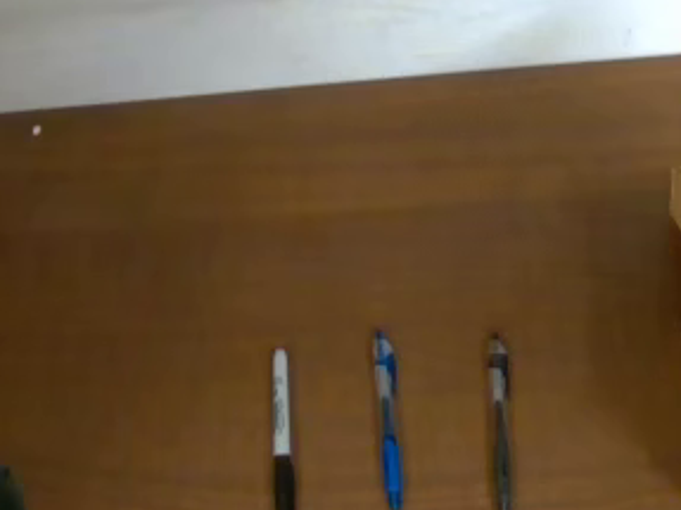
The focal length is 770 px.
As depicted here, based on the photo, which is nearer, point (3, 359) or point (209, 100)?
point (3, 359)

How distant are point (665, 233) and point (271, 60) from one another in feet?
1.298

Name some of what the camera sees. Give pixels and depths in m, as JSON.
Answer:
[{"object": "white-and-black pen", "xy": [281, 442], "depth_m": 0.599}, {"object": "dark pen", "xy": [501, 430], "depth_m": 0.571}, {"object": "blue pen", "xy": [387, 423], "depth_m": 0.591}]

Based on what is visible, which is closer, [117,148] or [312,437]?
[312,437]

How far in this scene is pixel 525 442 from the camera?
567 mm

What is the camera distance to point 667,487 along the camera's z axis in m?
0.530

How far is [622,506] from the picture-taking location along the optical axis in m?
0.531

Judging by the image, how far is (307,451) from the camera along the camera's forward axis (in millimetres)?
598

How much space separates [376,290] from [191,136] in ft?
0.853

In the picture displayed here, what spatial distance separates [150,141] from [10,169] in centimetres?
14.6

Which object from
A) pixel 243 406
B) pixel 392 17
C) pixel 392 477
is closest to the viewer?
pixel 392 477

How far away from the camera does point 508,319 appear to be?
61.4 cm

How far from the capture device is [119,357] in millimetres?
671

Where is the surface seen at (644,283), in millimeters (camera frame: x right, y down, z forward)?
(245, 23, 604)

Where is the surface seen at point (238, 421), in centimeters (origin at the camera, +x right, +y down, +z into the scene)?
(-7.9, 13.0, 62.1)

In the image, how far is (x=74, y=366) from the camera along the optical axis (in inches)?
26.59

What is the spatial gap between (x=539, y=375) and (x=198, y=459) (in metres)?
0.272

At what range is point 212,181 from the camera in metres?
0.741
